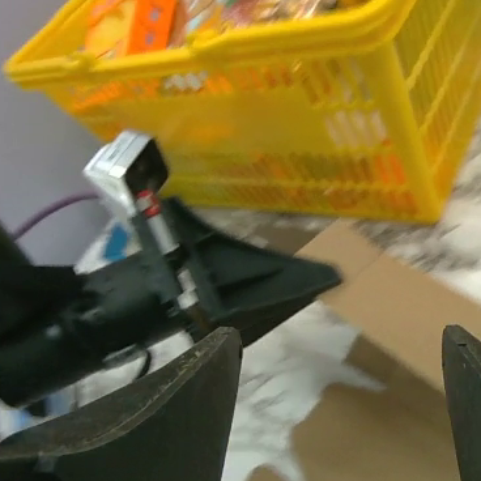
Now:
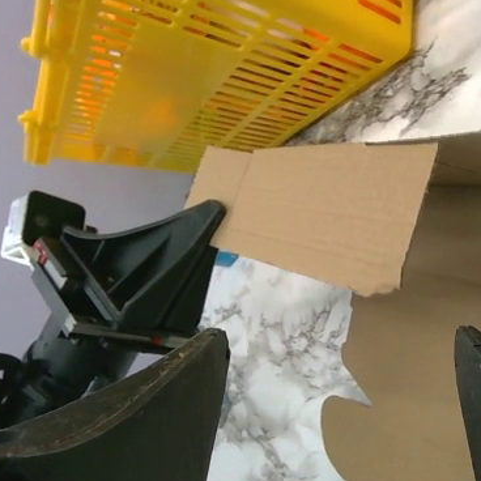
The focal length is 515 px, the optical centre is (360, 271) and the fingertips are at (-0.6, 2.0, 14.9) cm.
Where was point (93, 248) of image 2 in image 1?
[196, 230]
